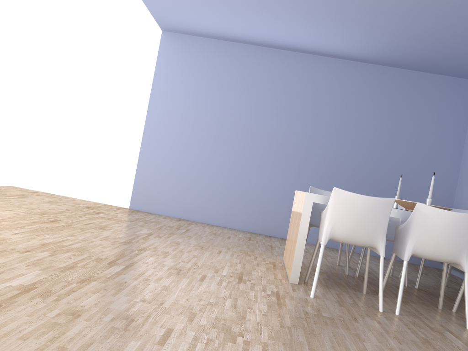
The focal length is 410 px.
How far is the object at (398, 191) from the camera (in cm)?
396.5
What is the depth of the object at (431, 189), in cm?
320.7
